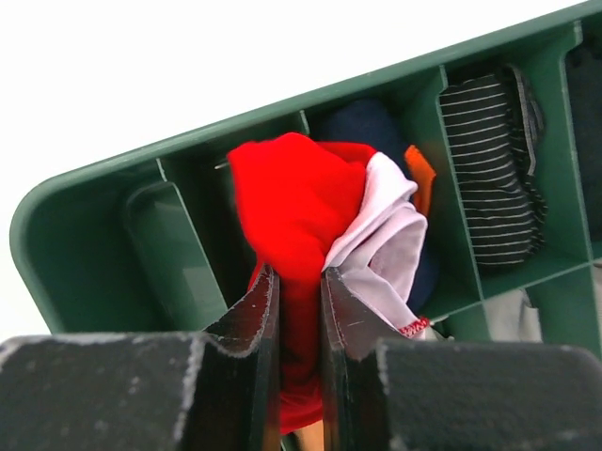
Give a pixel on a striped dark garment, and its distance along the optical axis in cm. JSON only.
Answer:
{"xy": [494, 188], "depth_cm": 18.3}

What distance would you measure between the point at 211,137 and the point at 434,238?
13.0 centimetres

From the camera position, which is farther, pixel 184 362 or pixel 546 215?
pixel 546 215

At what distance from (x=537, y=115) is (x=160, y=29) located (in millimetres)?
200

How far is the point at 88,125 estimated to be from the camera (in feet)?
0.676

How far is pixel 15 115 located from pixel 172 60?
9.2 cm

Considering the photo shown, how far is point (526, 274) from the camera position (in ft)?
0.614

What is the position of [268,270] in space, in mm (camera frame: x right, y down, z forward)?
(-13, 15, 129)

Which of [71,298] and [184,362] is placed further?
[71,298]

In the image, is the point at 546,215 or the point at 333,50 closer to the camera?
the point at 546,215

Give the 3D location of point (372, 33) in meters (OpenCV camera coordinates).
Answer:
(0.039, -0.113, 0.211)

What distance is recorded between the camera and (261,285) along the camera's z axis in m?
0.115

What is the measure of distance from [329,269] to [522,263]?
0.403 feet

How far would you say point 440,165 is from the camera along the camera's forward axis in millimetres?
174

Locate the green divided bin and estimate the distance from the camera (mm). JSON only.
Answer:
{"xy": [85, 244], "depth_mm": 172}

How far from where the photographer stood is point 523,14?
8.59 inches

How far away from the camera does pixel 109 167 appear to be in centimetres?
13.5

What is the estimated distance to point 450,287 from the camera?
0.633 feet

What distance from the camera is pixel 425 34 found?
0.215 m

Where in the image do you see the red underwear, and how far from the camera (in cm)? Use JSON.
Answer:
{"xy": [296, 211], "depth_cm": 12.7}
